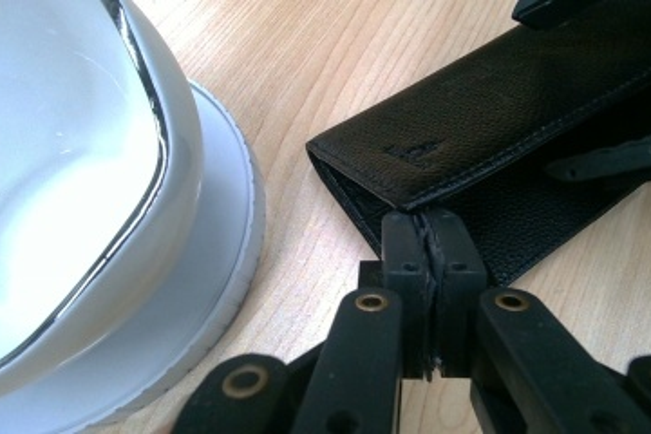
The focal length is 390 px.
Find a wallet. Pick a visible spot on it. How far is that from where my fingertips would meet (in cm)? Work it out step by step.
Where the fingertips would meet: pixel (411, 243), depth: about 11.4 cm
Wallet: pixel (594, 85), depth: about 12.4 cm
Forward = object depth - fingertip depth = 12.4 - 11.4 = 1.0 cm
Right of the fingertips: about 5.9 cm
Down from the fingertips: about -4.9 cm
Total distance = sqrt(forward^2 + right^2 + down^2) = sqrt(1.0^2 + 5.9^2 + (-4.9)^2) = 7.7 cm
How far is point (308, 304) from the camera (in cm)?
16.1
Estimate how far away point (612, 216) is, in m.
0.175
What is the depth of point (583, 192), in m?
0.172
